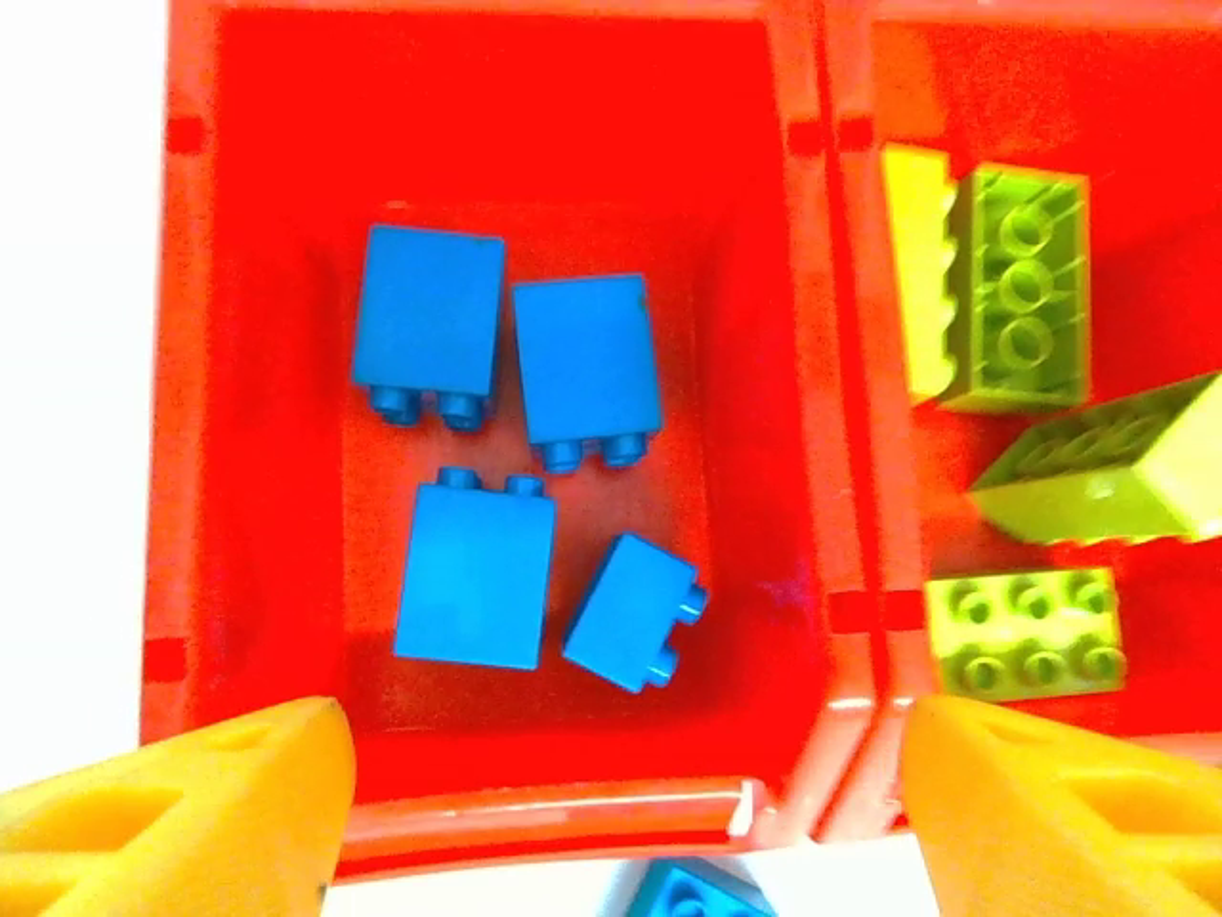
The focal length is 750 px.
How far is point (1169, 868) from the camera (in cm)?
5.6
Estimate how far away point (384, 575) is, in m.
0.195
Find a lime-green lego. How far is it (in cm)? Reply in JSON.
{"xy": [1012, 635], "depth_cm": 18.9}
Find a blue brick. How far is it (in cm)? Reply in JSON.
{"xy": [472, 602], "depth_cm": 16.8}
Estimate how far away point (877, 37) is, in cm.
15.2
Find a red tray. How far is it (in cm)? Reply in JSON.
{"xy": [646, 138], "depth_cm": 18.2}
